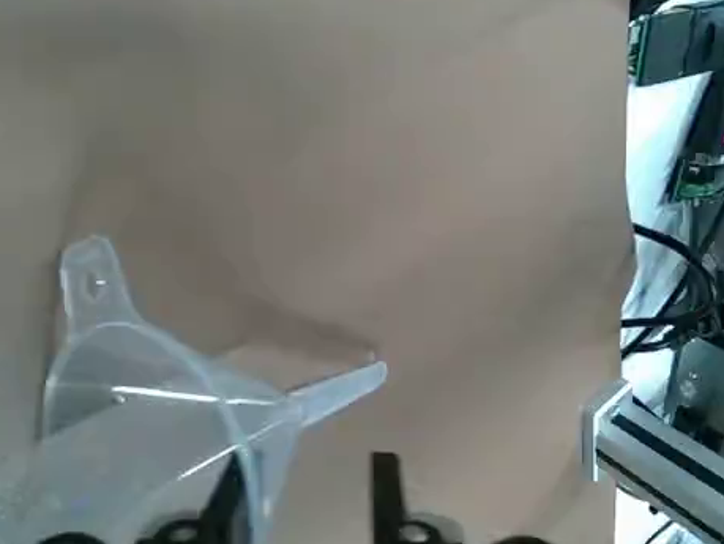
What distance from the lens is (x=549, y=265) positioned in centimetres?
31.7

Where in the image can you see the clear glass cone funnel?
(167, 406)

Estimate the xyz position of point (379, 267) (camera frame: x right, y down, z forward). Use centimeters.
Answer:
(0.7, -0.2, 24.5)

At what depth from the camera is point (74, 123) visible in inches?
6.25

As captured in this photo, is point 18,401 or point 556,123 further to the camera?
point 556,123

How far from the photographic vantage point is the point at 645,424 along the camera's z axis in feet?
1.363

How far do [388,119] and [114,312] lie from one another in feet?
0.373

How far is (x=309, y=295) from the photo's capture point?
0.230m

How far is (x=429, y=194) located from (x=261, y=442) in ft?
0.386

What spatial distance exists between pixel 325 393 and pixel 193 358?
6.7 centimetres

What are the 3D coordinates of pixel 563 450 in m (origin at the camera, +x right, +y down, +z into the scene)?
(0.138, 0.122, 0.417)

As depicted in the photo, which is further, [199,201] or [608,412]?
[608,412]

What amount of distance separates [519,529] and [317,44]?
1.195 feet

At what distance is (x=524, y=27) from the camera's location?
0.243 metres

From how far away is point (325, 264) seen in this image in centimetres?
22.9

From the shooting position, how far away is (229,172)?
0.626ft

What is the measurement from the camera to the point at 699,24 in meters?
0.303

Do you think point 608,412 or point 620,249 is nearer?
point 620,249
